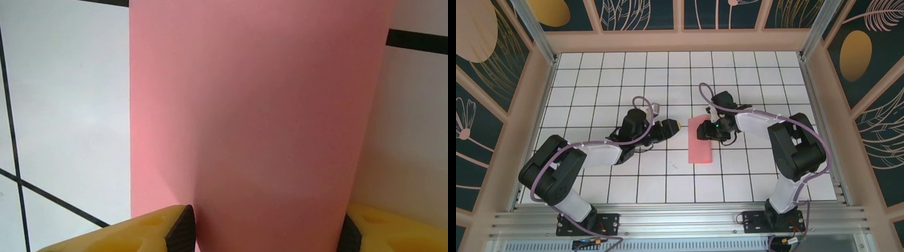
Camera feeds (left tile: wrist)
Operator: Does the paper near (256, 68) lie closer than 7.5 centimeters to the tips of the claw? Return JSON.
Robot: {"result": true}
